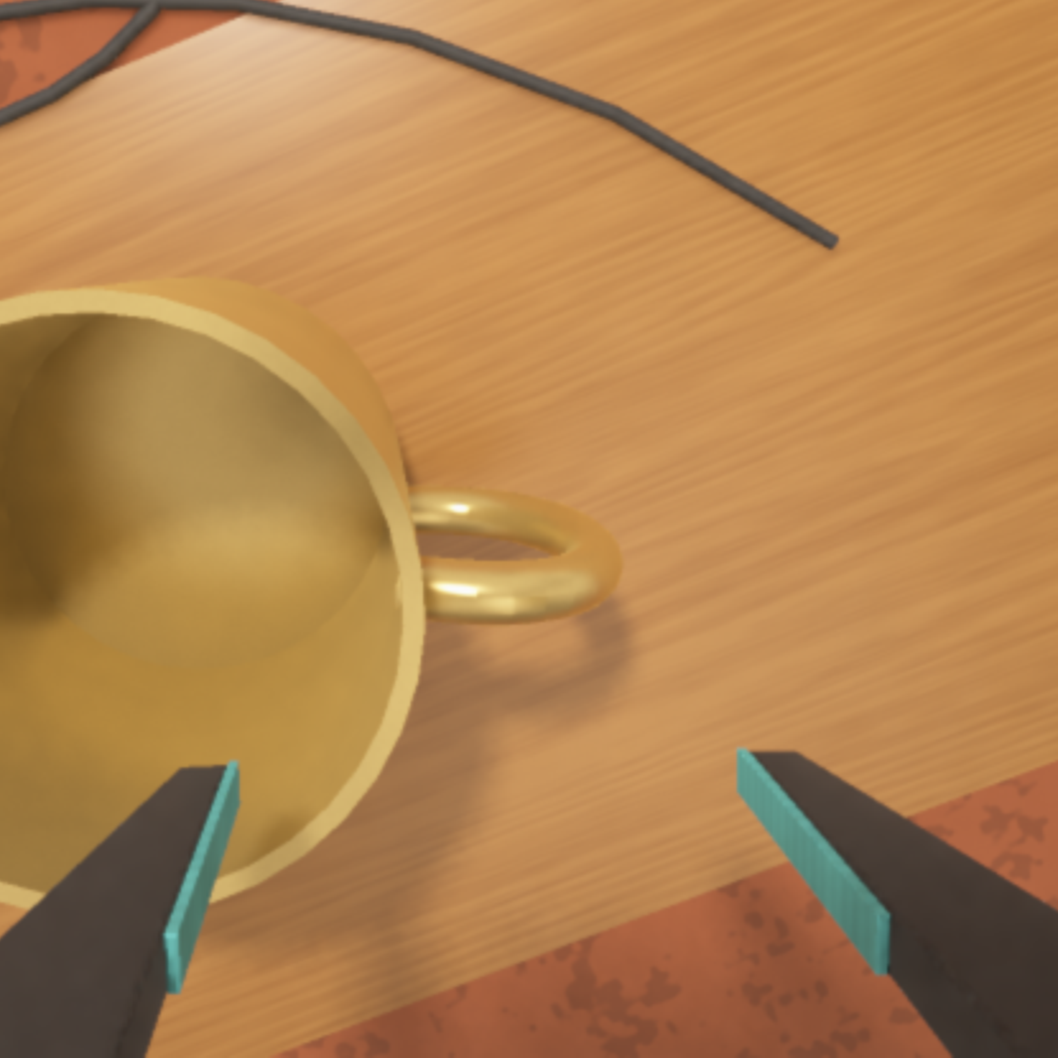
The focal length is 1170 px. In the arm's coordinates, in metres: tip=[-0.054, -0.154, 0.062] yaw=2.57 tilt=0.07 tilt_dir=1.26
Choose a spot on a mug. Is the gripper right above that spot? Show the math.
Mug: pixel (126, 577)
Spot straight below the gripper: (428, 524)
Offset right in the image ≈ -0.068 m
Offset up in the image ≈ -0.009 m
Image right, in the arm's axes = (cos(yaw), sin(yaw)) = (cos(2.57), sin(2.57)) = (-0.841, 0.541)
Image up, in the arm's axes = (-sin(yaw), cos(yaw)) = (-0.541, -0.841)
Move = offset right * image right + offset up * image up = -0.068 * (-0.841, 0.541) + (-0.009) * (-0.541, -0.841) = (0.062, -0.029) m
Target = tip + move = (-0.054, -0.154) + (0.062, -0.029) = (0.008, -0.183) m
Distance to move = sqrt(0.062^2 + (-0.029)^2) = 0.068 m
Lined up (within 0.02 m)? 0.068 >= 0.02, so no
